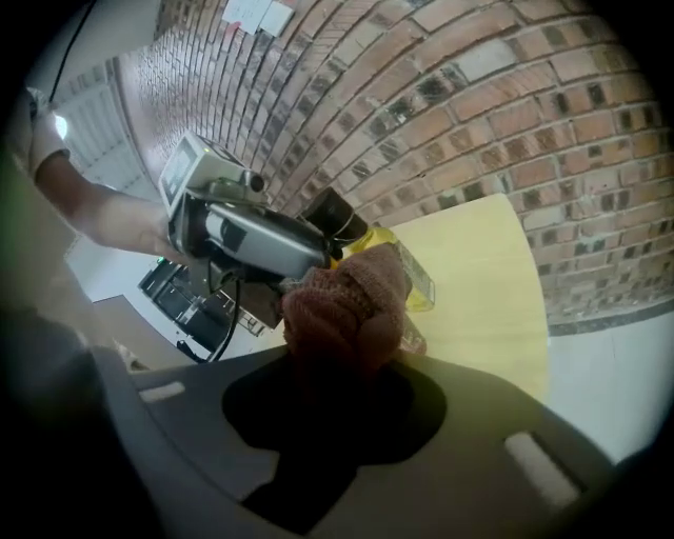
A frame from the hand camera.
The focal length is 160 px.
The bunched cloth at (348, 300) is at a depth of 3 inches.
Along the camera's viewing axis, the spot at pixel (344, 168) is 17 inches out.
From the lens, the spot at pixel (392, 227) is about 19 inches away.
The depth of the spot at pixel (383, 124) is 11 inches.
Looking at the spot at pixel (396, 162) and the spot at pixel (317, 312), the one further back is the spot at pixel (396, 162).
